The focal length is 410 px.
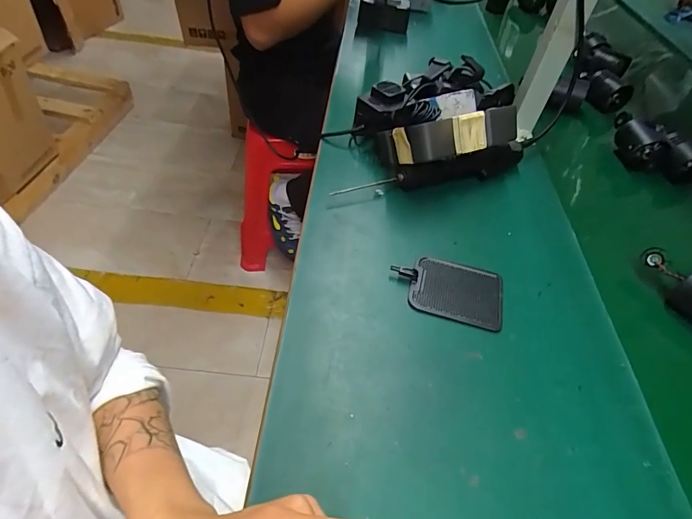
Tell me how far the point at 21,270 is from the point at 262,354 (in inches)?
38.40

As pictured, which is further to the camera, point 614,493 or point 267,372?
point 267,372

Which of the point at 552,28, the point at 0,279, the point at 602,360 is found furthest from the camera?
the point at 552,28

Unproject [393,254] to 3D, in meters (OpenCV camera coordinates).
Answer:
(0.055, -0.005, 0.475)

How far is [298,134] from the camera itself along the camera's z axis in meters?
1.098

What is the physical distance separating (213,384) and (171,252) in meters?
0.550

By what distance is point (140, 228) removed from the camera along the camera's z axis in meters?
1.550

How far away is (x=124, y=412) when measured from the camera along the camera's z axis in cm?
31.0

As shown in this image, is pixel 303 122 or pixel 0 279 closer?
pixel 0 279

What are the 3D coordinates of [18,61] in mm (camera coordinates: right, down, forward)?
(-1100, -666, 1374)

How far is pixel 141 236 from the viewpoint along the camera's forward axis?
1521 mm

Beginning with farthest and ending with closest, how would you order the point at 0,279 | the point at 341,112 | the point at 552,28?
1. the point at 341,112
2. the point at 552,28
3. the point at 0,279

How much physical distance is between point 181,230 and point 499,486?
143.6 cm

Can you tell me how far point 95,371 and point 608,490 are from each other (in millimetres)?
413

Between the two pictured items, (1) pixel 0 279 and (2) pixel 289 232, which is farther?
(2) pixel 289 232

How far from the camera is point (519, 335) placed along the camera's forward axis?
1.368ft

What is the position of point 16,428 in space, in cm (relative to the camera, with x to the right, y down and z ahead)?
(-17.1, 8.8, 21.2)

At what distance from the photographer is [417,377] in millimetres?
375

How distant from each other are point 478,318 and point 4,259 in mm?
385

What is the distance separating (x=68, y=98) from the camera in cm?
198.4

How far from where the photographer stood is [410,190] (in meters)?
0.557

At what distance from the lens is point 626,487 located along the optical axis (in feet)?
1.072

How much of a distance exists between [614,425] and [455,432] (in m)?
0.147
